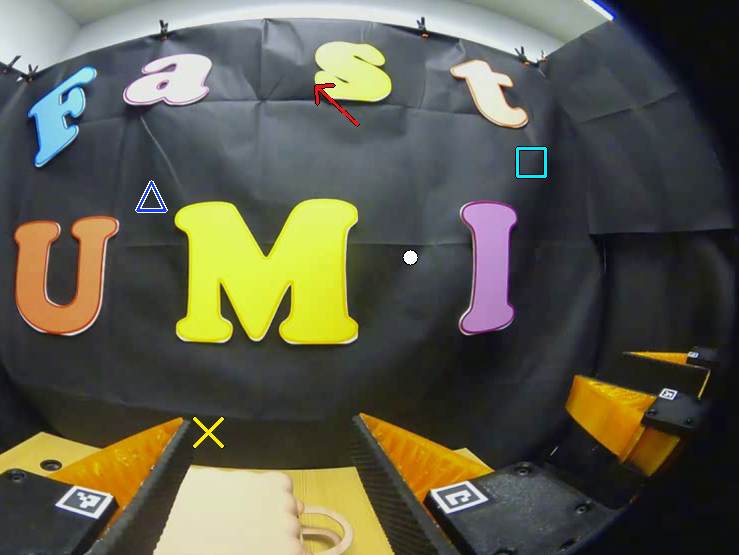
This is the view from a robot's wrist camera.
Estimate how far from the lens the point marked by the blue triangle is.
17.6 inches.
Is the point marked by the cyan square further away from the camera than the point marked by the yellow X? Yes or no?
Yes.
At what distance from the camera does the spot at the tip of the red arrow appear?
20.6 inches.
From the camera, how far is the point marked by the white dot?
21.8 inches.
